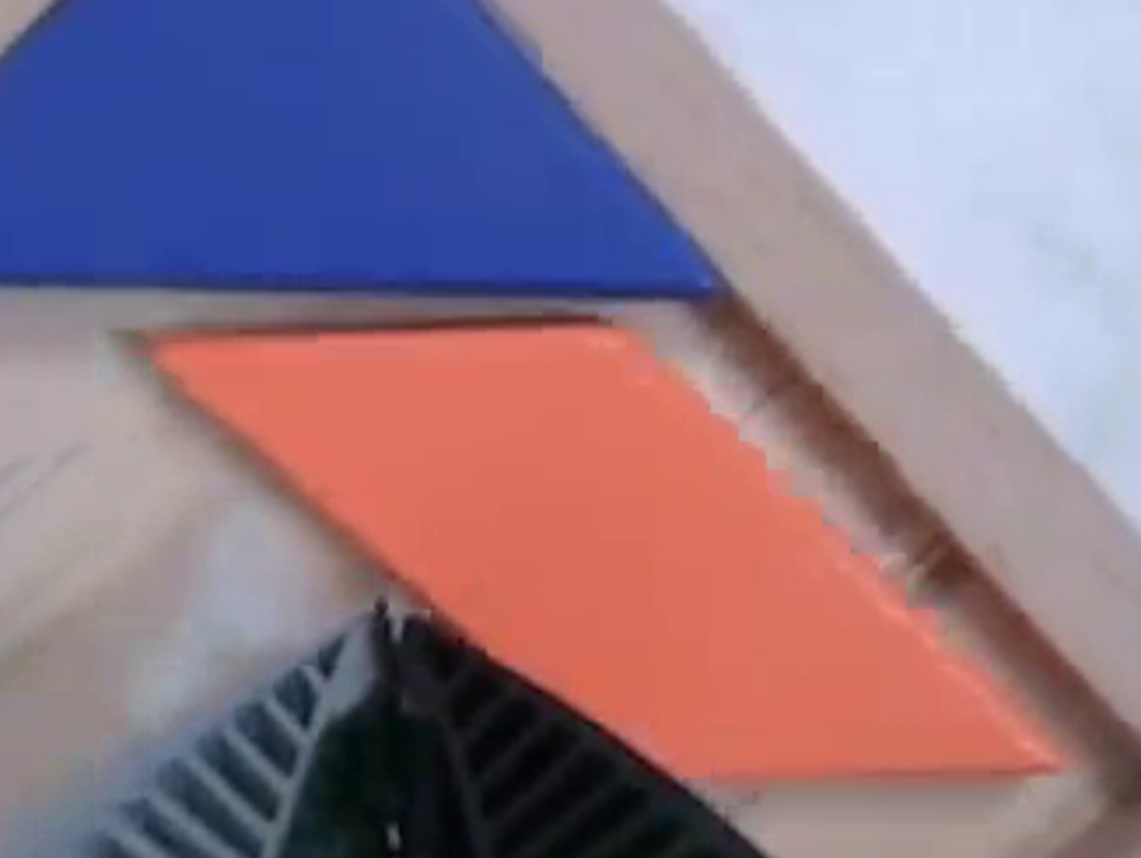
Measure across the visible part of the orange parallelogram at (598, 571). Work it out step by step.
Actual size: about 2.4 cm
Edges: (517, 668), (729, 416)
Size in the image = sqrt((729 - 517)^2 + (668 - 416)^2) = 329 px
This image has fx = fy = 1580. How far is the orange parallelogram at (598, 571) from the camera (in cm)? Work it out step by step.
Depth = focal length * actual size / size in the image = 1580 * 2.4 / 329 = 11.5 cm
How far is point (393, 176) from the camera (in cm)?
11.0
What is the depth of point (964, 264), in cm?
11.8
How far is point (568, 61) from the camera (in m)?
0.109
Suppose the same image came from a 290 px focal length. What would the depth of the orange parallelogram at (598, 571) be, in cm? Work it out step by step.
Depth = focal length * actual size / size in the image = 290 * 2.4 / 329 = 2.1 cm
